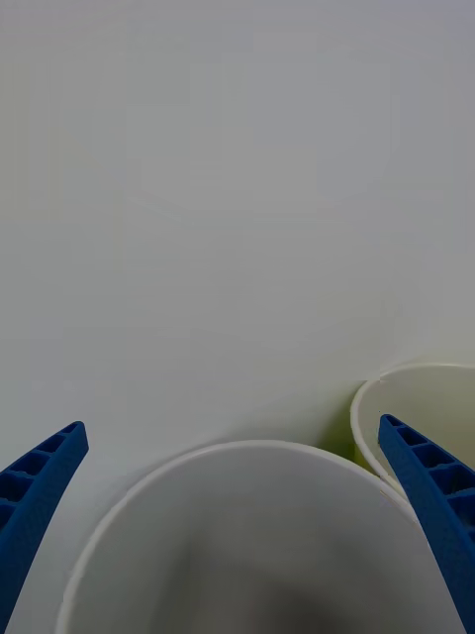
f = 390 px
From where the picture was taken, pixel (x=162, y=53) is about 21.2 cm away.
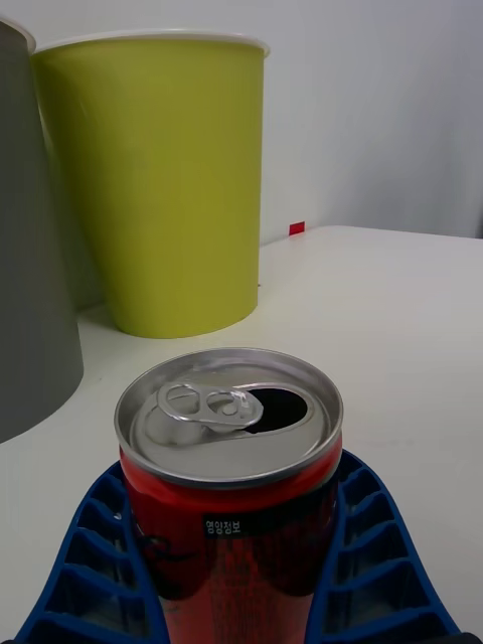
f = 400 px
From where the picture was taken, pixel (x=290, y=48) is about 55.8 cm away.
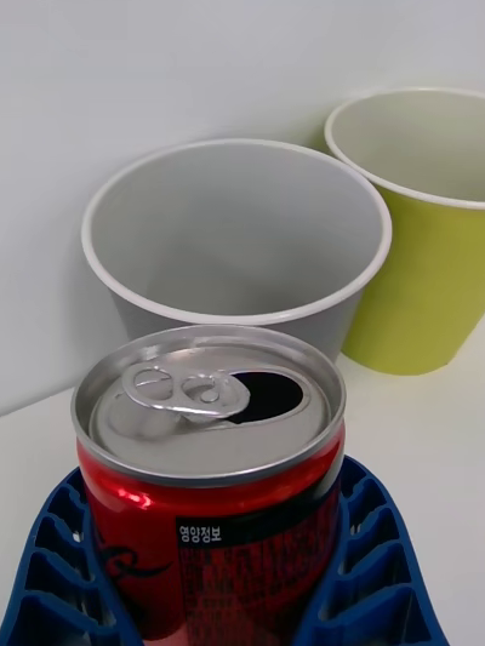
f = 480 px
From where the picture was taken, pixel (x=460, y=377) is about 51.3 cm away.
